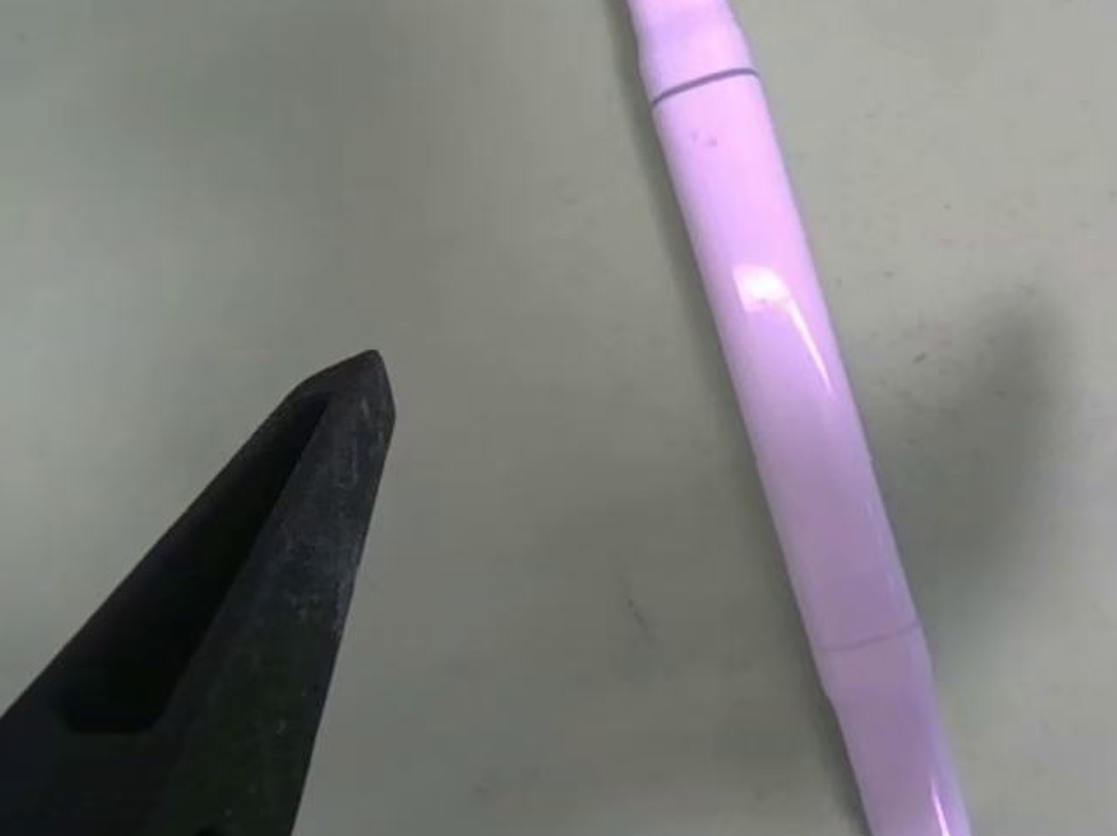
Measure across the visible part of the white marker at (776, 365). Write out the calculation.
Actual size ≈ 1.6 cm
Edge pixels: (731, 379), (839, 347)
Size in the image = sqrt((839 - 731)^2 + (379 - 347)^2) = 113 px
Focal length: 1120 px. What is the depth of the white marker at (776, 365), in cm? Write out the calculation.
Depth = focal length * actual size / size in the image = 1120 * 1.6 / 113 = 15.9 cm
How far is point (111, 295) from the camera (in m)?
0.18
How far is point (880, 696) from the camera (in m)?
0.16
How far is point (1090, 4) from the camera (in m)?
0.17
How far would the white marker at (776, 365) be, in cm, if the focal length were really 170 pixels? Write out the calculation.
Depth = focal length * actual size / size in the image = 170 * 1.6 / 113 = 2.4 cm
